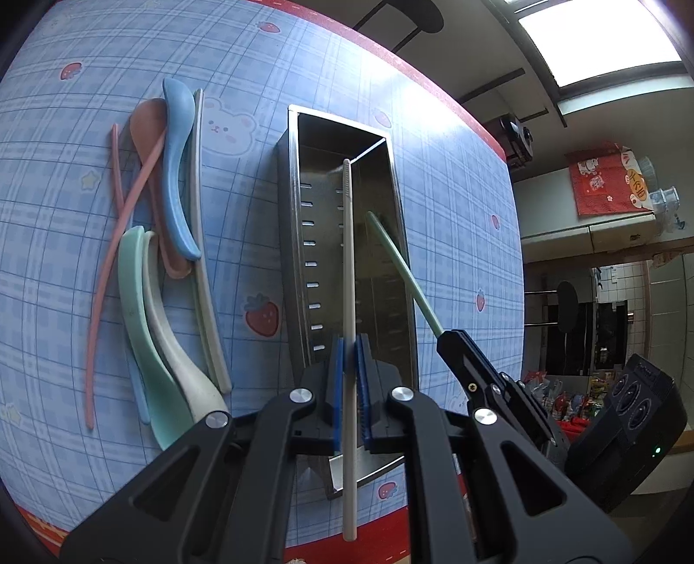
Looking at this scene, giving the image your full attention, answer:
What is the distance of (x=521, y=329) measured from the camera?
439 millimetres

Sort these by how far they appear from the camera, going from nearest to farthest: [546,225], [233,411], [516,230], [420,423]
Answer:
[420,423] → [233,411] → [516,230] → [546,225]

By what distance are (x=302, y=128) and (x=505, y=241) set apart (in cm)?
41.1

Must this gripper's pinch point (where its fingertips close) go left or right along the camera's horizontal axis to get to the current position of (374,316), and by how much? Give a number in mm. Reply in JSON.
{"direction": "right", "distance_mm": 23}

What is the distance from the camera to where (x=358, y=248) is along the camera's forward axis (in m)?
0.227

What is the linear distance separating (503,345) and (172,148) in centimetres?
49.6

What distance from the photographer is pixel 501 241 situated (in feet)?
1.356

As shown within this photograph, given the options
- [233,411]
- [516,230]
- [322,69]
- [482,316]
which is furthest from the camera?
[516,230]

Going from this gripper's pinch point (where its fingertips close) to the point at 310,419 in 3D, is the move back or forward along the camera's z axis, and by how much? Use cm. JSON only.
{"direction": "back", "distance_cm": 6.0}

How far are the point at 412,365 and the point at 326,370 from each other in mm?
128

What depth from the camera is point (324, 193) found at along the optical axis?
8.51 inches

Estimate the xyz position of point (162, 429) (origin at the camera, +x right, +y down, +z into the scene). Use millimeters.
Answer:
(-116, 95, 119)

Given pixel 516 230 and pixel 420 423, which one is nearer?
pixel 420 423

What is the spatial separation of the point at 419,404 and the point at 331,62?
1.117 feet

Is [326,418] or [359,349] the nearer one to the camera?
[326,418]

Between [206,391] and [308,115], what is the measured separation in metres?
0.196

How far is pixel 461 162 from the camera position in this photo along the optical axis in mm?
367

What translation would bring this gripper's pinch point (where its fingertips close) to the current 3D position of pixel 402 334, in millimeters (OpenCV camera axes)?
(44, 9, 76)

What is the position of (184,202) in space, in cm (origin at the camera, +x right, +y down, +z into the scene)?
(-10.6, -5.0, 14.8)

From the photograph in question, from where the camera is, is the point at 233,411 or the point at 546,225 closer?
the point at 233,411

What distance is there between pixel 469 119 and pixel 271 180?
0.449 meters

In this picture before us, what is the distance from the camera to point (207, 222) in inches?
6.39

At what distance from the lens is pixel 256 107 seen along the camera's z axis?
0.612 feet

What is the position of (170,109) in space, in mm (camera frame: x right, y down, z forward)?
(-116, -112, 121)

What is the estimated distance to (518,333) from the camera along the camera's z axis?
431mm

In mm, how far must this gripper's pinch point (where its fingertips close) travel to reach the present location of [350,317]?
17

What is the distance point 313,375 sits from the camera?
9.1 cm
